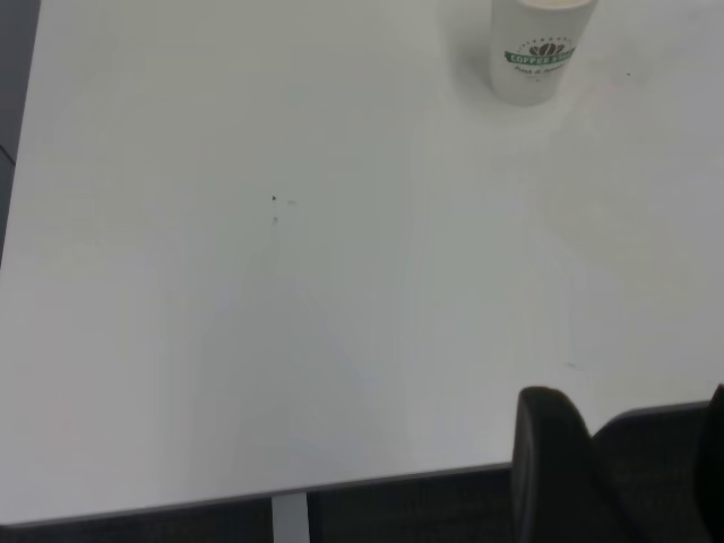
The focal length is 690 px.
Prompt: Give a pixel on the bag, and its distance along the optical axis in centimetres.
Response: not in the image

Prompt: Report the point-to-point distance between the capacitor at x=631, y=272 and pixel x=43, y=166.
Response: not found

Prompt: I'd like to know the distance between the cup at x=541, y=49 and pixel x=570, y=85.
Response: 8.9 centimeters

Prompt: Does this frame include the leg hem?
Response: nope

